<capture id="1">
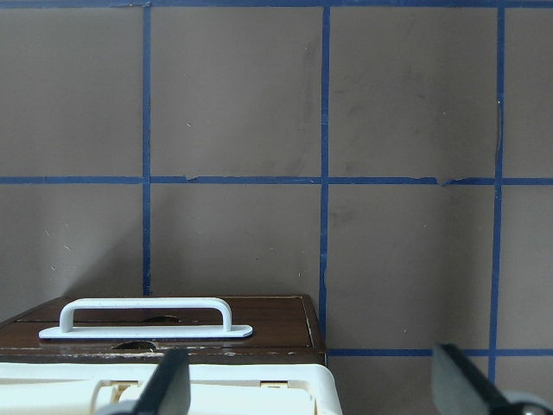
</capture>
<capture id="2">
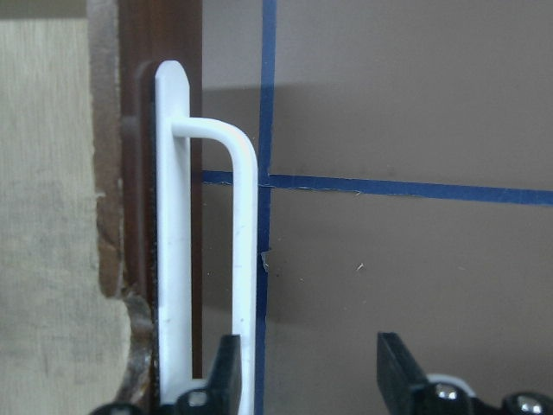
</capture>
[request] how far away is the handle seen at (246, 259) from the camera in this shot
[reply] 14.9 cm
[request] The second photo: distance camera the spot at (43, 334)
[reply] 22.0 cm
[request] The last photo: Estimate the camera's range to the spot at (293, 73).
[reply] 28.6 cm
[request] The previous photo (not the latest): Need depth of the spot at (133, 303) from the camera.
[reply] 38.4 cm
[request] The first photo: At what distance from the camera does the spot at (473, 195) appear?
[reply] 54.5 cm
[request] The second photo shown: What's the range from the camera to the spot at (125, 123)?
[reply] 12.2 cm
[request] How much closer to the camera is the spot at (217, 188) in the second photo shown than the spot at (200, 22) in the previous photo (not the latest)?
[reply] 23.0 cm
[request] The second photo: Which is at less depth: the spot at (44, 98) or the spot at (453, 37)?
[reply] The spot at (44, 98)
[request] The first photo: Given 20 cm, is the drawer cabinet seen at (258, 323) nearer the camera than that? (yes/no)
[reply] No
